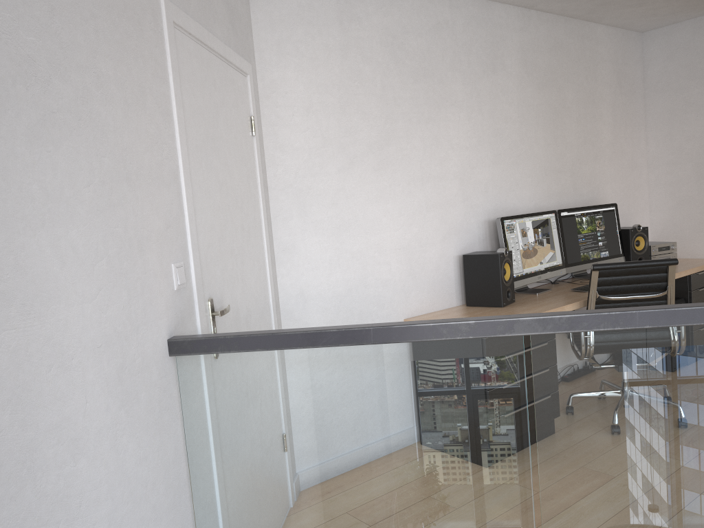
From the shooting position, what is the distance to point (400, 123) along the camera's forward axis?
140 inches

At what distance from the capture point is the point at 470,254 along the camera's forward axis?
12.3 feet

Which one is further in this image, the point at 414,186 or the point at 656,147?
the point at 656,147

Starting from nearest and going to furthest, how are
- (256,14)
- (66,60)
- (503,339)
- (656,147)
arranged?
(66,60) < (503,339) < (256,14) < (656,147)

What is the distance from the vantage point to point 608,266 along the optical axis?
342cm

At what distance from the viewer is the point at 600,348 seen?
1.63 meters

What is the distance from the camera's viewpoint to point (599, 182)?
16.0 feet

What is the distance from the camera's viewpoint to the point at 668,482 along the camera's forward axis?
165 cm

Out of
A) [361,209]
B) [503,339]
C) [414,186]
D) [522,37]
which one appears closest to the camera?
[503,339]

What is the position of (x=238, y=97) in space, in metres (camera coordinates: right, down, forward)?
(-0.49, -0.72, 2.63)

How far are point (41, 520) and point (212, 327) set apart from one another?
0.98 m

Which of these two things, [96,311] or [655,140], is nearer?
[96,311]

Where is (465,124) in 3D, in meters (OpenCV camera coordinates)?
(0.72, -0.89, 3.89)

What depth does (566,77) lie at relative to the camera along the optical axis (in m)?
4.57

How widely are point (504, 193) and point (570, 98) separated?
1087 millimetres

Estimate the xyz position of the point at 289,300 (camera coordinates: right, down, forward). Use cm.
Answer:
(-32, 18, 310)

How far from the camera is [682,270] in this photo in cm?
453

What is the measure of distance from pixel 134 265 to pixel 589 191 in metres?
4.06

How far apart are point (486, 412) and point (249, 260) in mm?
1296

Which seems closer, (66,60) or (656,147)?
(66,60)

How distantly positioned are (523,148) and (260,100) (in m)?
2.09

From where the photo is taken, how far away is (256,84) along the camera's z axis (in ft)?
9.62

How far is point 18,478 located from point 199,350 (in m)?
0.68
